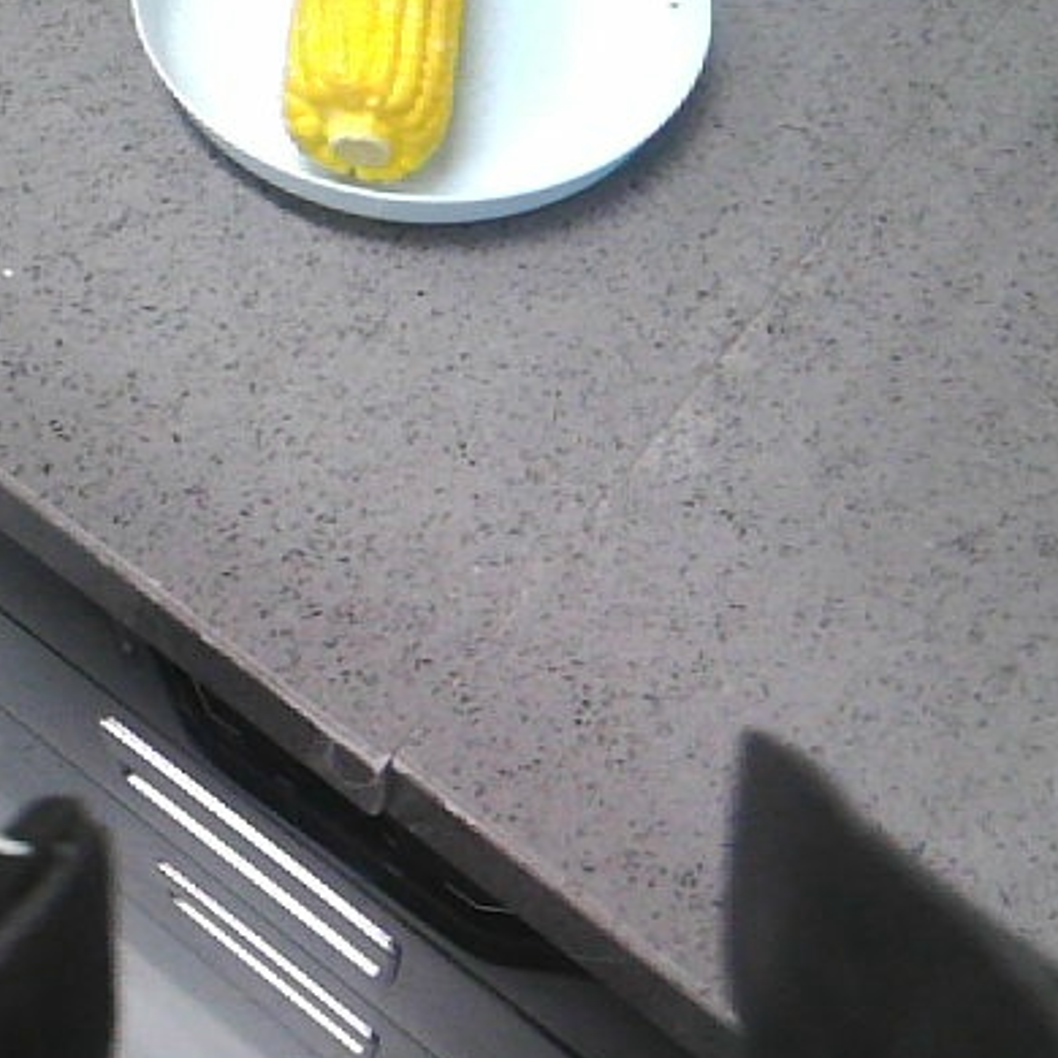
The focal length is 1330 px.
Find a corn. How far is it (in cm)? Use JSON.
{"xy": [375, 28], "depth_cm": 37.6}
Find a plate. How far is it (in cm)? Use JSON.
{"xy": [587, 14], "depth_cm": 44.7}
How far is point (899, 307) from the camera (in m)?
0.397
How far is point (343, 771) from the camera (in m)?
0.333
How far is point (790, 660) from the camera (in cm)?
33.9
